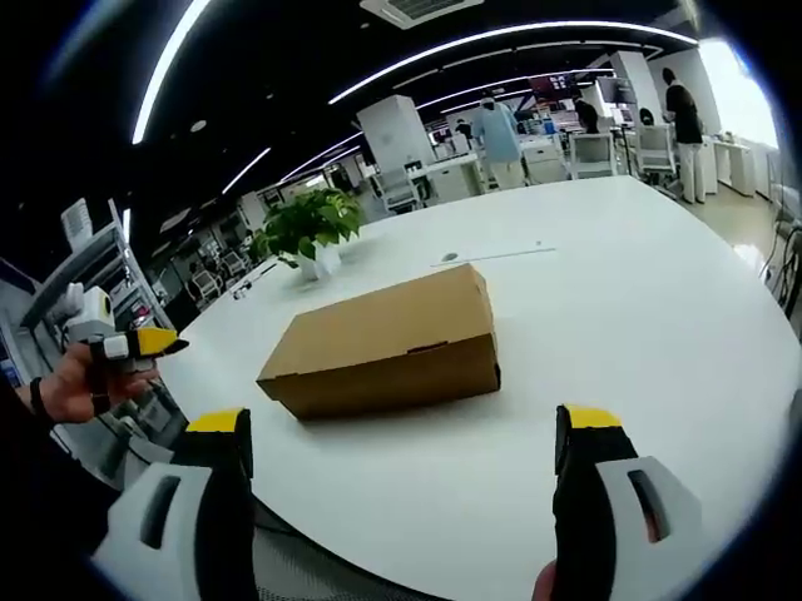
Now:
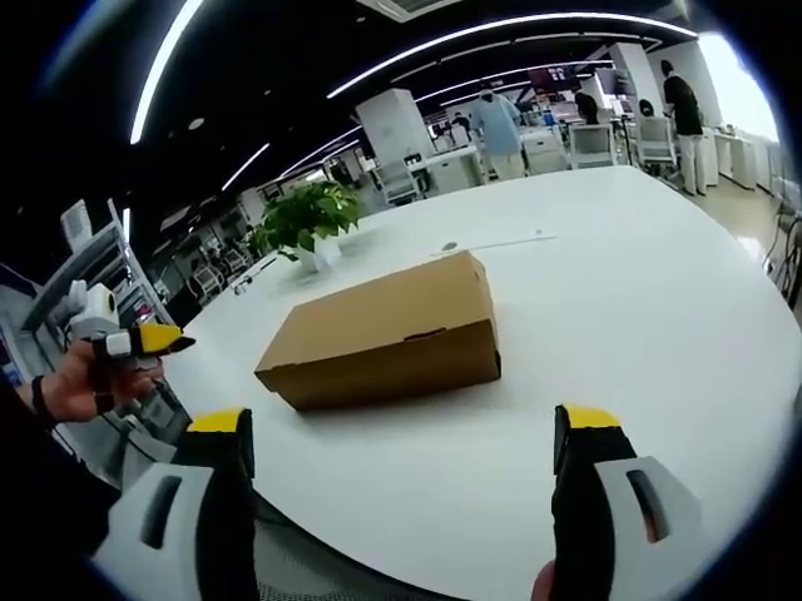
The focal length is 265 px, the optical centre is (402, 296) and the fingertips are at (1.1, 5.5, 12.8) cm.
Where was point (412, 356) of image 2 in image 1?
[414, 368]
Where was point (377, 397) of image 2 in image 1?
[379, 407]
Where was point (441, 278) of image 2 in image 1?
[443, 291]
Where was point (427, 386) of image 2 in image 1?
[429, 396]
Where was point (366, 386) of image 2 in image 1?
[368, 396]
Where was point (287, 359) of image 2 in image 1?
[290, 369]
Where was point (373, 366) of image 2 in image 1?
[375, 378]
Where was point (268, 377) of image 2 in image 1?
[270, 386]
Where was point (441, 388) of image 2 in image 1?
[442, 399]
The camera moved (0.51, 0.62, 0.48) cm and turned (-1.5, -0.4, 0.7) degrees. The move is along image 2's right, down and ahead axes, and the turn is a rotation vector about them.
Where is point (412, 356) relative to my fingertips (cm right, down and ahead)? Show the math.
Match in image 1: (414, 368)
Lens distortion: small
Corrected for the turn = (414, 368) rotated by (1.5, 0.4, -0.7) degrees = (417, 360)
Parallax in x = 417 - 412 = 5 px, too small to triangulate
Depth by eye ~ 25.4 cm
Right of the camera ~ 1.0 cm
Down from the camera ~ 5.9 cm
Offset = (right, down, depth) - fingertips = (1.0, 5.9, 25.4) - (1.1, 5.5, 12.8) = (-0.1, 0.4, 12.6) cm
If I closed now, would that point be between the fingertips? no
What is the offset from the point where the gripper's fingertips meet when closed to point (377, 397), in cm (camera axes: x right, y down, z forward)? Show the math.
Match in image 1: (379, 407)
Lens distortion: small
Corrected for the turn = (379, 407) rotated by (1.5, 0.4, -0.7) degrees = (382, 399)
Parallax in x = 382 - 377 = 5 px, too small to triangulate
Depth by eye ~ 30.3 cm
Right of the camera ~ -3.0 cm
Down from the camera ~ 12.3 cm
Offset = (right, down, depth) - fingertips = (-3.0, 12.3, 30.3) - (1.1, 5.5, 12.8) = (-4.1, 6.8, 17.5) cm
If I closed now, would that point be between the fingertips? no
